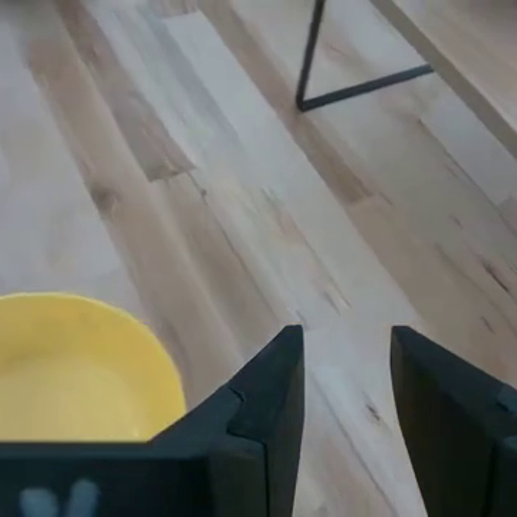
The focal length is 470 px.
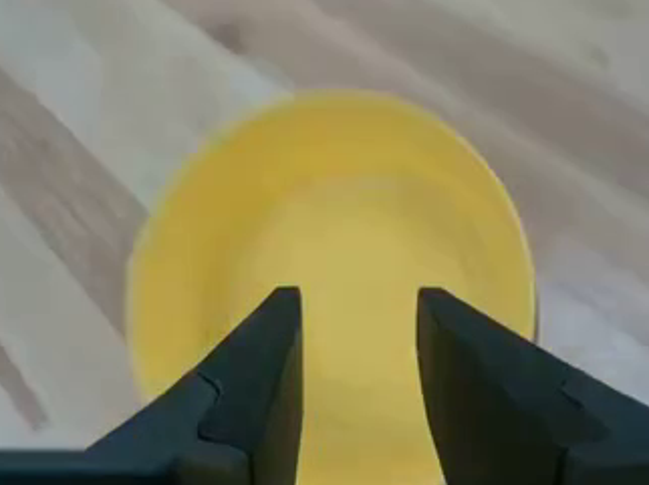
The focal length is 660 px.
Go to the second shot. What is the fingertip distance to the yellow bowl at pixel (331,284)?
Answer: 12.2 centimeters
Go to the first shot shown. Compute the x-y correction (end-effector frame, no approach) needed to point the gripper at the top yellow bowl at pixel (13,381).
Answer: Left 14.4 centimeters; down 7.1 centimeters
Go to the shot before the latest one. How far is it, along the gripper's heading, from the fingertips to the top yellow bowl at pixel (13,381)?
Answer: 8.4 centimeters
